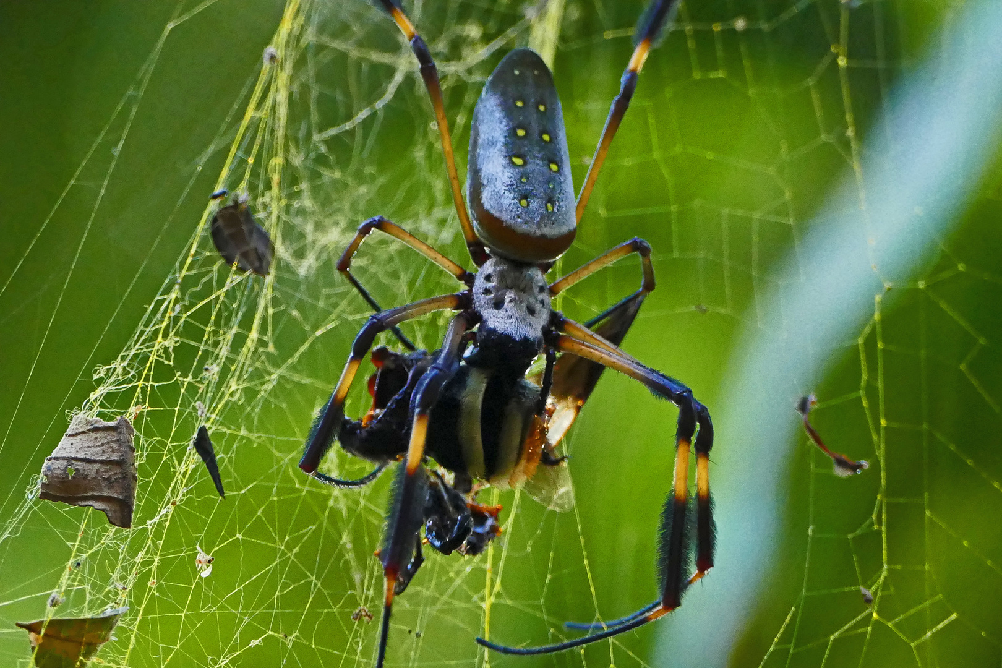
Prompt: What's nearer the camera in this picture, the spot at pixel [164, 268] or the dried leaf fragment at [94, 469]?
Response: The dried leaf fragment at [94, 469]

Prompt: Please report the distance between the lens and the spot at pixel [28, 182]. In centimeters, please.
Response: Roughly 11 cm

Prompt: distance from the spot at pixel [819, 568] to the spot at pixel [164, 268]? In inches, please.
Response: Roughly 4 in

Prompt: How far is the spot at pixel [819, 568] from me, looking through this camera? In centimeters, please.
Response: Roughly 12 cm

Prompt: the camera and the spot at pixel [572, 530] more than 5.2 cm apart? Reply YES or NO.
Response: YES

